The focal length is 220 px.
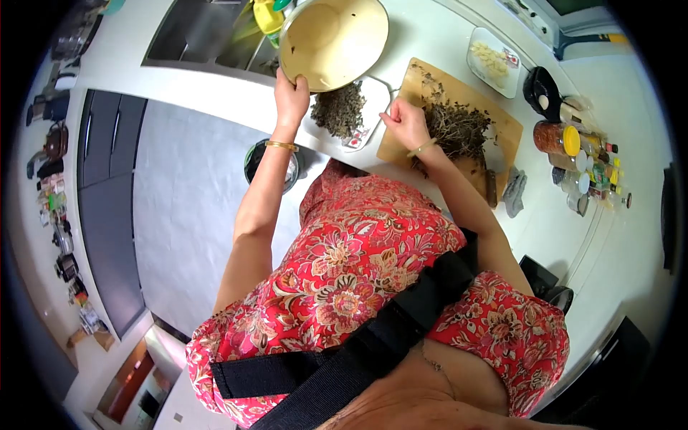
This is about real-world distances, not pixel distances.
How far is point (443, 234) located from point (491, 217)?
0.18 meters

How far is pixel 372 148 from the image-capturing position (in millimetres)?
526

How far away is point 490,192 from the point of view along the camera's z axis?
54.1cm

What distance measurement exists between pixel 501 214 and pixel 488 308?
0.63 m

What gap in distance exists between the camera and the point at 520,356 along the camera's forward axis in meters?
0.10

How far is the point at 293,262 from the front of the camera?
0.18m

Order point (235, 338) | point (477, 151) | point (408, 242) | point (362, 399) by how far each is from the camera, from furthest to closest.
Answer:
point (477, 151), point (408, 242), point (235, 338), point (362, 399)

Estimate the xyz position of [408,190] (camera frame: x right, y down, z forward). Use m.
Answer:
(0.131, -0.052, 0.420)

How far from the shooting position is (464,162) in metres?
0.53

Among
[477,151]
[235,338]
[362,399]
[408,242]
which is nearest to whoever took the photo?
[362,399]

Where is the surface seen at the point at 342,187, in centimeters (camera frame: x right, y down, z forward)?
(0.0, -6.0, 44.7)

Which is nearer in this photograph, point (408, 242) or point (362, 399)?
point (362, 399)

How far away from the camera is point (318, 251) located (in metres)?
0.19

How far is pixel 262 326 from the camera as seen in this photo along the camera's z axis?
14.5 cm

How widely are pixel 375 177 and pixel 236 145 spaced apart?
1191mm

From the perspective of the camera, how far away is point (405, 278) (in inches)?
6.67

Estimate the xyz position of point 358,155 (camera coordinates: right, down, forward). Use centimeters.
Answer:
(4.0, -15.3, 53.2)

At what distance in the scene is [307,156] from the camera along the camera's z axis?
1.31m

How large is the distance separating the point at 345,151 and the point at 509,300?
454mm

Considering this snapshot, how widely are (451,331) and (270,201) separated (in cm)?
30.2

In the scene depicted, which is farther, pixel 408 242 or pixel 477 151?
pixel 477 151

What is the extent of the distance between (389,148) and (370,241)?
37.6 cm
